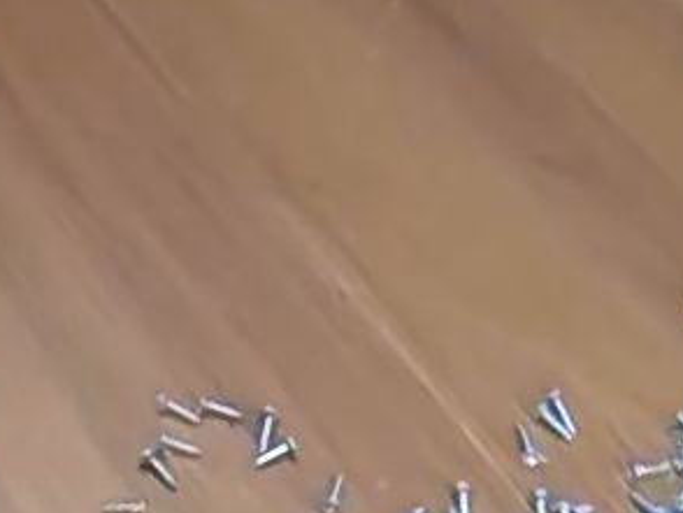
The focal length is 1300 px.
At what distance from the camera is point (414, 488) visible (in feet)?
1.006

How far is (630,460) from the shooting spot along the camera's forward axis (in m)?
0.320

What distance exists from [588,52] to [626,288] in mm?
95

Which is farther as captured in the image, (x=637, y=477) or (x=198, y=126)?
(x=198, y=126)

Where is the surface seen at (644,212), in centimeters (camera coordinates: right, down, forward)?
(8.6, -1.3, 37.8)

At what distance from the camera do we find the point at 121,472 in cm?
30.3

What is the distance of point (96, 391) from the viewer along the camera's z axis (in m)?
0.315

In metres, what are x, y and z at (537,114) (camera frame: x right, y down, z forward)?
(0.059, -0.043, 0.397)

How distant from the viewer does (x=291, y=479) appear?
0.305 metres

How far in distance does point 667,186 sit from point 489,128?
5.4 cm

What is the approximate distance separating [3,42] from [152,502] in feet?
0.521

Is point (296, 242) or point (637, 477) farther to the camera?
point (296, 242)

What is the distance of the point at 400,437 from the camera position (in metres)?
0.315

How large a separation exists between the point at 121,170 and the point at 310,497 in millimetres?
108

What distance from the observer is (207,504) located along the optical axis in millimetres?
301

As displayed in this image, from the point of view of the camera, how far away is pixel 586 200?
14.79 inches

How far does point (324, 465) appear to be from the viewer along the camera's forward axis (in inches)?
12.17

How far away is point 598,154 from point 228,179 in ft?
0.368

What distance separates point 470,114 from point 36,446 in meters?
0.164

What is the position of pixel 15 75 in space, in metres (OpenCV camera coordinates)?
(-0.097, -0.054, 0.377)
